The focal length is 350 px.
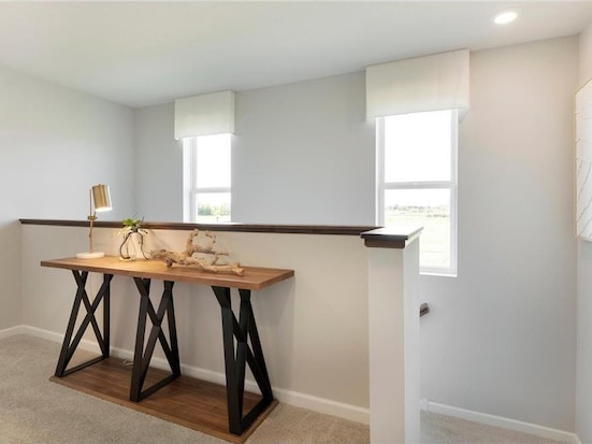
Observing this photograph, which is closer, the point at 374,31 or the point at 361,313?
the point at 361,313

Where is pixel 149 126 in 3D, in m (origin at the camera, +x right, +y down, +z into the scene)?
(-1.92, -1.25, 4.52)

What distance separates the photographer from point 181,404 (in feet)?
7.09

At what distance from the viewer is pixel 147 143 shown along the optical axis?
4.55 meters

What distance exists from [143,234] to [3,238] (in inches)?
71.3

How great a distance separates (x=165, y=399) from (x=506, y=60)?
3.55 meters

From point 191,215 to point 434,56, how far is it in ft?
10.5

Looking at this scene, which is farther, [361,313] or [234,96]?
[234,96]

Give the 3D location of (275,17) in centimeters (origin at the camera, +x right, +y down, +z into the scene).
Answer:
(-14, -142, 242)

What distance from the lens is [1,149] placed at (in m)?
3.23

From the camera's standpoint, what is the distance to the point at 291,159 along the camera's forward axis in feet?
12.1

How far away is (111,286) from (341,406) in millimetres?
2007

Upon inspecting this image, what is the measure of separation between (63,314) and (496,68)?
4299 mm

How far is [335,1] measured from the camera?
224cm

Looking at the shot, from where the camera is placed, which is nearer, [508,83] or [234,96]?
[508,83]

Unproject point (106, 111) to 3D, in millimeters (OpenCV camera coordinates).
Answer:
(-2334, -1365, 4252)

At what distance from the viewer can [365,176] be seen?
333cm

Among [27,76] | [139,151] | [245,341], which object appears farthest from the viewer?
[139,151]

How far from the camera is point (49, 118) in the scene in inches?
144

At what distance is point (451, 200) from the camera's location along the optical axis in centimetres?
307

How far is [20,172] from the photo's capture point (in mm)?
3394

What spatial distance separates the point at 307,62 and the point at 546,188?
7.27 feet

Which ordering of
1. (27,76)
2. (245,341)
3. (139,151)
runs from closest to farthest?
(245,341) → (27,76) → (139,151)
